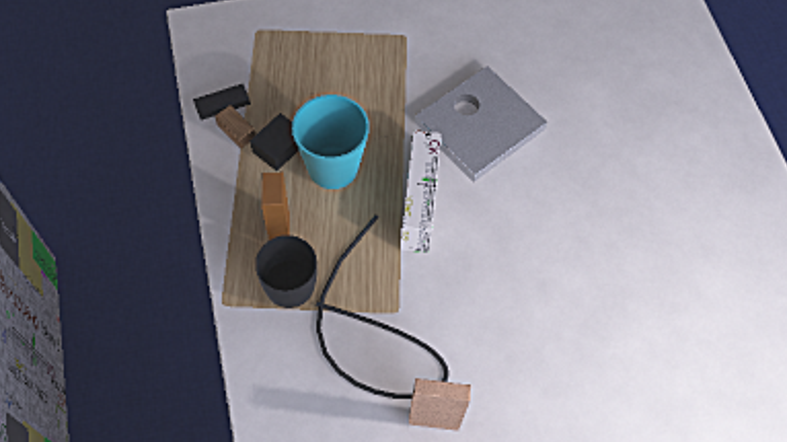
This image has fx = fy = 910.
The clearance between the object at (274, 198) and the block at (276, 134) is 5.9 cm.
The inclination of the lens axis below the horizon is 63 deg.
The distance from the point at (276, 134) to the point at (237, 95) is 8.8 cm.
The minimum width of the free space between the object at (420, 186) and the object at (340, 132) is 5.3 cm.
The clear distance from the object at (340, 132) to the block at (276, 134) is 1.3 cm.
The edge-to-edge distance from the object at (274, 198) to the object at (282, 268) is 1.7 cm.
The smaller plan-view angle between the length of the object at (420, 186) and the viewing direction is 2 deg.
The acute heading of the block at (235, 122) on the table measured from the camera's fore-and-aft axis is 47 deg.
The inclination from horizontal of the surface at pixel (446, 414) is 90 deg.
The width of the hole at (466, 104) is 3.2 cm.
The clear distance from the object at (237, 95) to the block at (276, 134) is 5.1 cm.
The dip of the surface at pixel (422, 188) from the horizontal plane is 0 deg.
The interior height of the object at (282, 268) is 5.5 cm.
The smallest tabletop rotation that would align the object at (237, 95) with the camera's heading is 64 deg.
